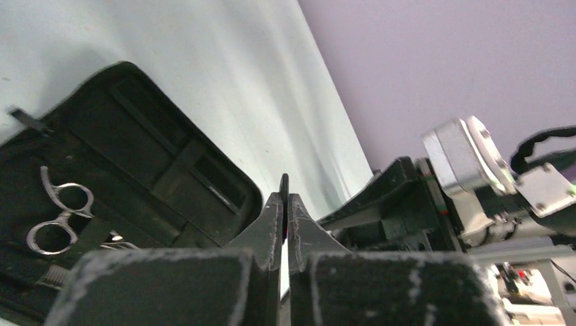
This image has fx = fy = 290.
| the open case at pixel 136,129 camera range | 0.279 meters |
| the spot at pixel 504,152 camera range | 0.681 meters |
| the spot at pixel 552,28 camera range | 0.578 meters |
